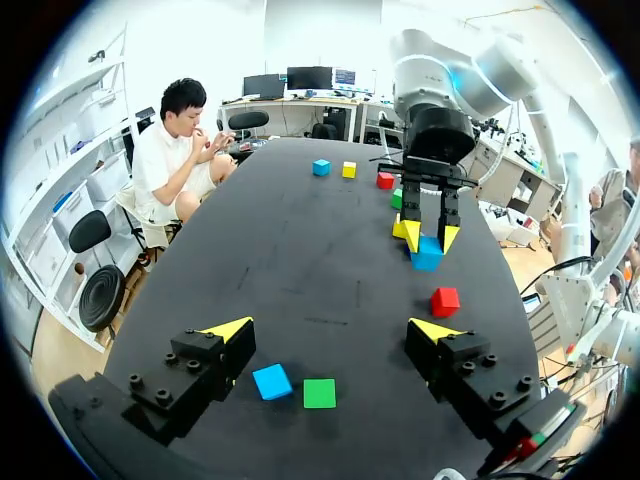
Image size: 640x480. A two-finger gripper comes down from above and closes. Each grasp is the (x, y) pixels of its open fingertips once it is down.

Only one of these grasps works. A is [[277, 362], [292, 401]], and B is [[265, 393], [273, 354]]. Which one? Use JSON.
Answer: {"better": "A", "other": "finger_hits_object"}

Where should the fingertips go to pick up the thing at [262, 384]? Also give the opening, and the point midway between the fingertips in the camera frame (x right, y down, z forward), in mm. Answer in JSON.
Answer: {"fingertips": [[267, 363], [275, 407]], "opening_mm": 51, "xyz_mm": [-62, 149, 181]}

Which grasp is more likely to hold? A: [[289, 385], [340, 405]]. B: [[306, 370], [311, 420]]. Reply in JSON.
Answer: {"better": "B", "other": "blocked"}

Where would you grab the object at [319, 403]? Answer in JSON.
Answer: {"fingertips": [[299, 421], [338, 367]]}

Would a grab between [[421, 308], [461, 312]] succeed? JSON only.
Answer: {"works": true}

